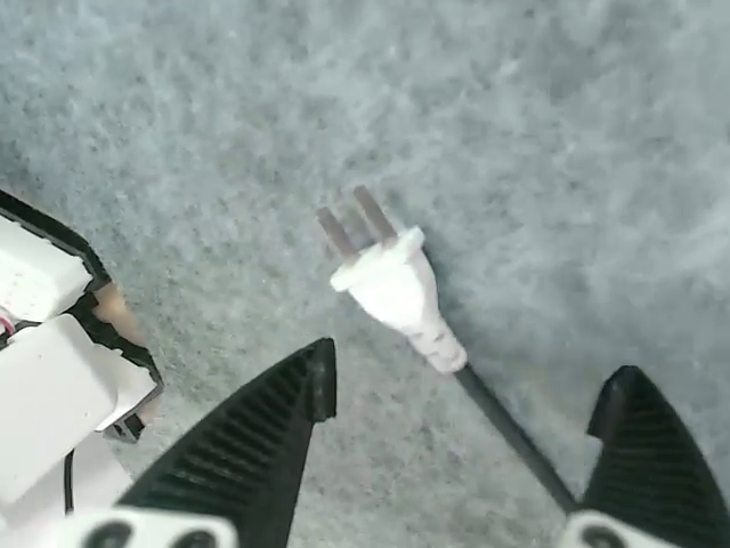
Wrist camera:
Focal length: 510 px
Prompt: At what distance from the camera does the surface at [594, 207] appear?
Response: 10.1 cm

Prompt: At what distance from the camera does the surface at [633, 114] appear?
Response: 8.9 cm

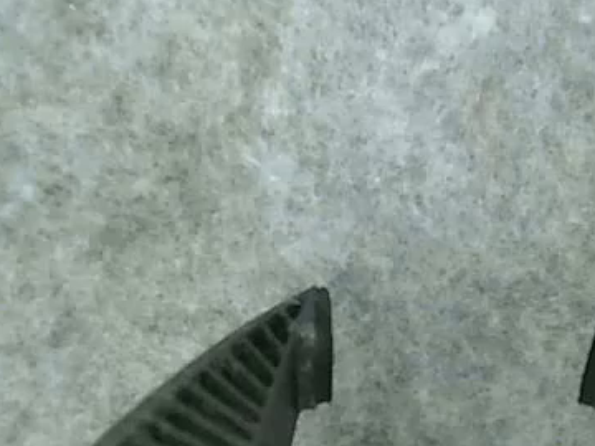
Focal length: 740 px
Prompt: At what distance from the camera does the surface at [480, 88] appear?
Response: 13.7 cm

Prompt: At what distance from the camera does the surface at [88, 38] appear?
Response: 13.3 cm

